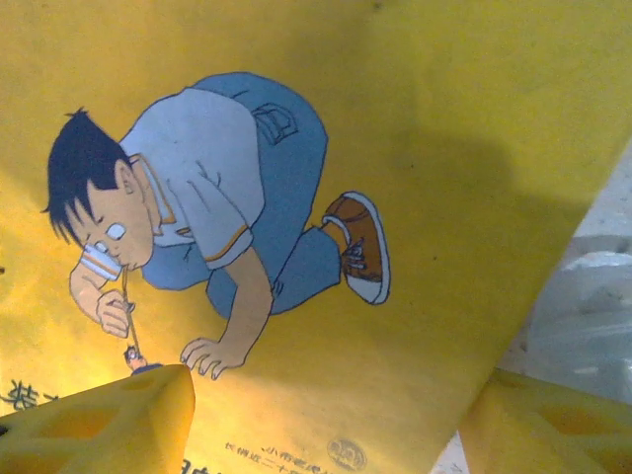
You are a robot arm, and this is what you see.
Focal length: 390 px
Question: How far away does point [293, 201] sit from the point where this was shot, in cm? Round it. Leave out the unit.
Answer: 8

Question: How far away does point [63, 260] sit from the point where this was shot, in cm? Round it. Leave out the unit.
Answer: 11

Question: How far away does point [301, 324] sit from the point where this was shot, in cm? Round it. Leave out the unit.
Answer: 9

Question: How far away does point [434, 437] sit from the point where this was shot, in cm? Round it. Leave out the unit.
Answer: 9

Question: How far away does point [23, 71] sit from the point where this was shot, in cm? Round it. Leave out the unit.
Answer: 9

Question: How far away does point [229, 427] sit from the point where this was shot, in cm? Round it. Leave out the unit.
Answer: 11

